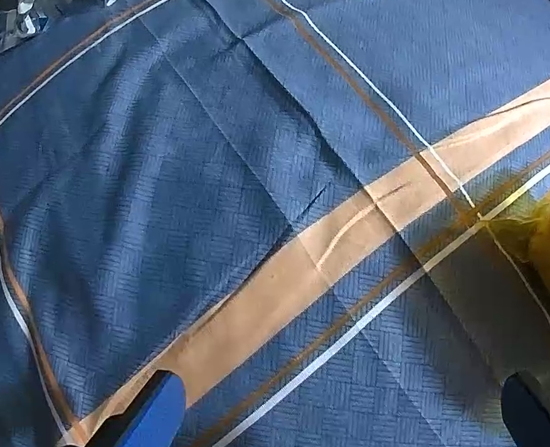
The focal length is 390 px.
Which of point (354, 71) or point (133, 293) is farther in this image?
point (354, 71)

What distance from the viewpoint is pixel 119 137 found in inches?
7.34

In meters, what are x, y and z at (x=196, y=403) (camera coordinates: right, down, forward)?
(-0.034, 0.072, 0.144)

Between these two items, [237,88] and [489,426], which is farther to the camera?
[237,88]

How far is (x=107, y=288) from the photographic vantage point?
0.160 m

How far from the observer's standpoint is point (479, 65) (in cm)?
19.7

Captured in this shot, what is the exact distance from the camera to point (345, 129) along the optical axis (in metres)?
0.182

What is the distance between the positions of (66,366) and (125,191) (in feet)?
0.281

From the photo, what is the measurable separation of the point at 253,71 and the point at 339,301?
12.7 cm

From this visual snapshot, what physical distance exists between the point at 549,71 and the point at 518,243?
13.9cm

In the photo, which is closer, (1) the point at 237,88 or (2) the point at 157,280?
(2) the point at 157,280

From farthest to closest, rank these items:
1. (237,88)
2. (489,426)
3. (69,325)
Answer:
(237,88) → (69,325) → (489,426)

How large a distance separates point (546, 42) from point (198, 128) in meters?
0.247

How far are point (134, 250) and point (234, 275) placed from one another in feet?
0.158

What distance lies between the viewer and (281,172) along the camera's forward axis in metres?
0.175

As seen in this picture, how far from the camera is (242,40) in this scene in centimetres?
20.5

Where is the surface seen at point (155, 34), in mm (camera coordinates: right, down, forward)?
(-77, -117, 212)

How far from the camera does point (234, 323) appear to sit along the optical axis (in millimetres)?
154

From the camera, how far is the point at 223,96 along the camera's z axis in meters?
0.191

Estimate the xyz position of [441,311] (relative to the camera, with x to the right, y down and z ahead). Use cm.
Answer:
(7.1, 3.7, 15.1)

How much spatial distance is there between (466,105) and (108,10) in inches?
9.56

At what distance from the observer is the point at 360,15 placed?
21.1cm

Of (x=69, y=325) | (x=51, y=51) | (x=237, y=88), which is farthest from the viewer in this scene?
(x=51, y=51)
